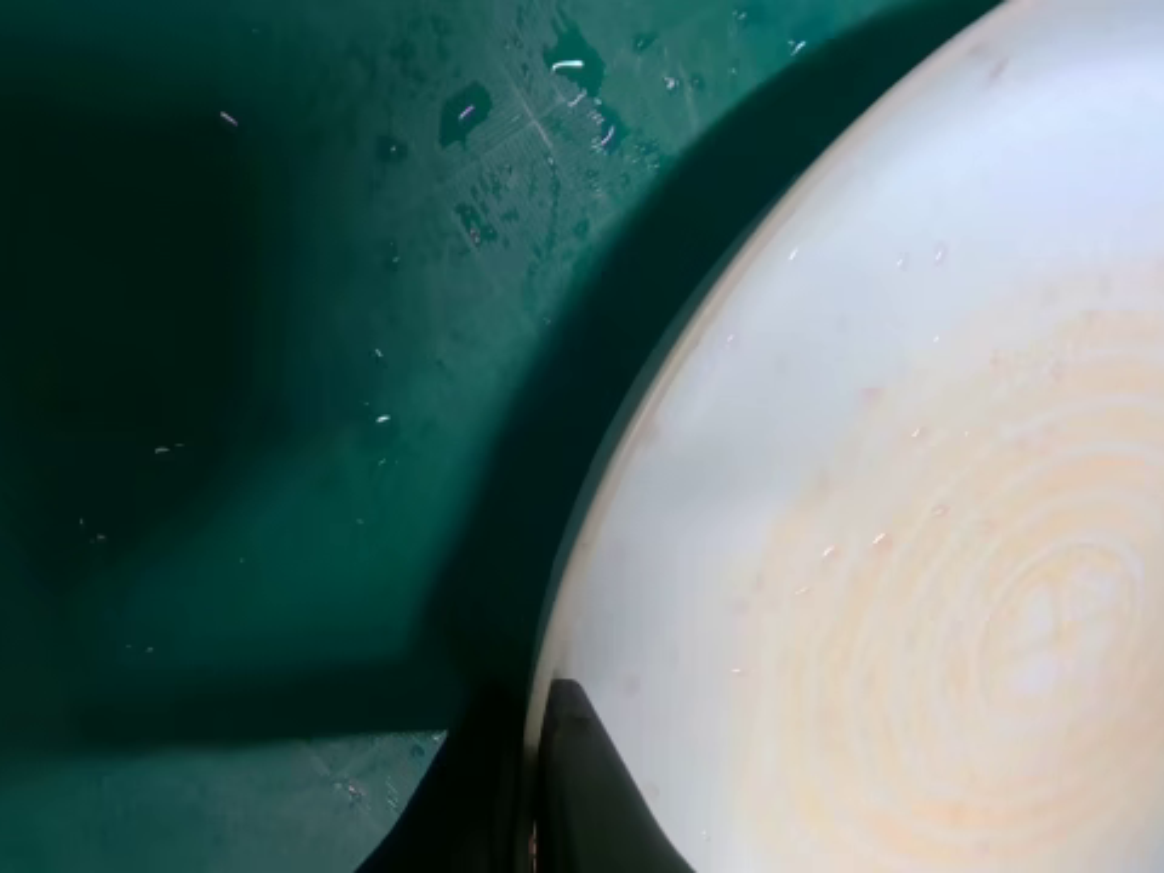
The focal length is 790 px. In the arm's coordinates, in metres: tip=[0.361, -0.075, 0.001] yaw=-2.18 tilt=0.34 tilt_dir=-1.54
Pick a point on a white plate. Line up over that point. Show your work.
White plate: at (908, 631)
Spot straight below the gripper: (508, 695)
Gap right in the picture ~ 0.060 m
Gap up in the picture ~ 0.002 m
Picture right, in the arm's axes = (cos(yaw), sin(yaw)) = (cos(-2.18), sin(-2.18)) = (-0.572, -0.820)
Picture up, in the arm's axes = (-sin(yaw), cos(yaw)) = (0.820, -0.572)
Move = gap right * picture right + gap up * picture up = 0.060 * (-0.572, -0.820) + 0.002 * (0.820, -0.572) = (-0.033, -0.050) m
Target = tip + move = (0.361, -0.075) + (-0.033, -0.050) = (0.328, -0.125) m
Distance to move = sqrt((-0.033)**2 + (-0.050)**2) = 0.060 m
Lined up before the move (within 0.02 m)? 0.060 >= 0.02, so no
